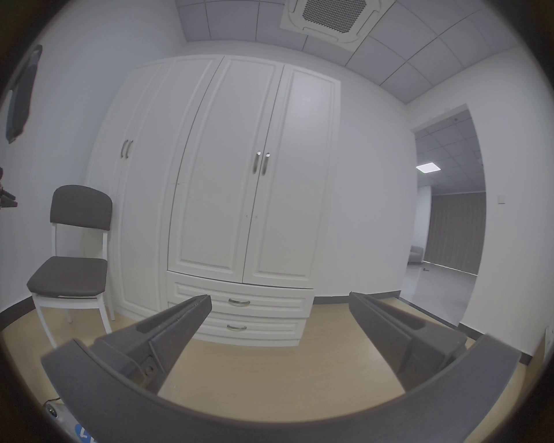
Operator: how far apart the surface at 330,157 and the surface at 346,286
(Unit: centimetres)
Robot: 132
Operator: How far into the scene is the surface at 346,286, counting from the camera in centimetres?
Robot: 143
Operator: Guess how far the surface at 330,157 is from the lens. (Unit: centimetres)
Robot: 75
Operator: From the camera's point of view, which is nearer: the surface at 207,186 or the surface at 342,279?
Robot: surface at 207,186
Operator: Is the surface at 236,93 in front of the surface at 387,213, as seen from the camera? Write 1 for yes and 0 for no.
Robot: 1
Operator: So how far away from us is the surface at 344,123 in this picture in centimetres?
Robot: 131
